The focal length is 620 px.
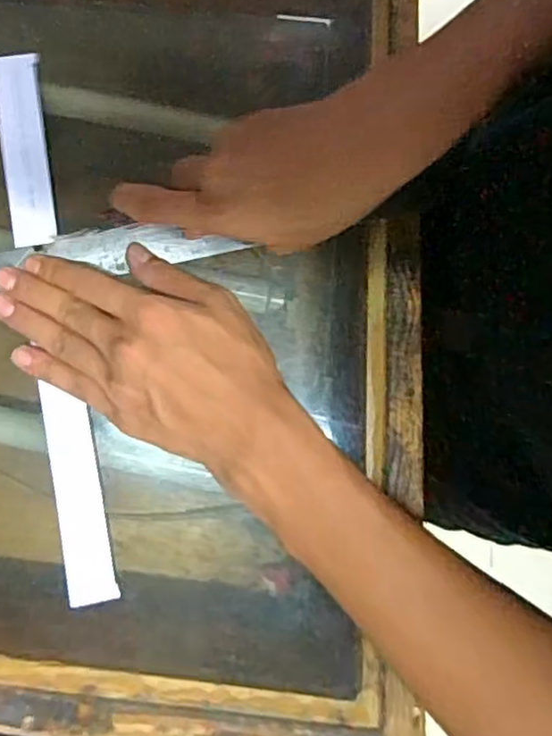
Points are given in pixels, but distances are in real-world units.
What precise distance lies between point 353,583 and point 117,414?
0.452ft

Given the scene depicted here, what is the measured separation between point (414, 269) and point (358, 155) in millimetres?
122

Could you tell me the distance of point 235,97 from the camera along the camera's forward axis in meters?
0.50

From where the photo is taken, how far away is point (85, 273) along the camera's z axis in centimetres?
35.6

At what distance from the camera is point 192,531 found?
0.53 m

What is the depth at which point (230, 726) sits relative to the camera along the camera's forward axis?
410 mm

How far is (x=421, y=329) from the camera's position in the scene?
16.45 inches

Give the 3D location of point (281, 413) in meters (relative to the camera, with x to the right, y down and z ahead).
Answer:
(-0.001, 0.016, 0.343)

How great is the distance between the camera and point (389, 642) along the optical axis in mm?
342

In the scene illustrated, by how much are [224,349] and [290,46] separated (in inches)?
11.98

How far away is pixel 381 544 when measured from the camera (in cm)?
33.5

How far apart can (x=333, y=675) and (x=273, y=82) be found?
0.41 m

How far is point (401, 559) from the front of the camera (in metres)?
0.33

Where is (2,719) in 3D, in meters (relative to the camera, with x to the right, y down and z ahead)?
(-0.156, 0.181, 0.388)

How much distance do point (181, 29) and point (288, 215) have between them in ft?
0.93

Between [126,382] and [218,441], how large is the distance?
0.186ft

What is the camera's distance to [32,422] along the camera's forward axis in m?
0.47

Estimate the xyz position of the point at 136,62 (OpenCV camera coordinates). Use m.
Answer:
(-0.118, -0.265, 0.480)
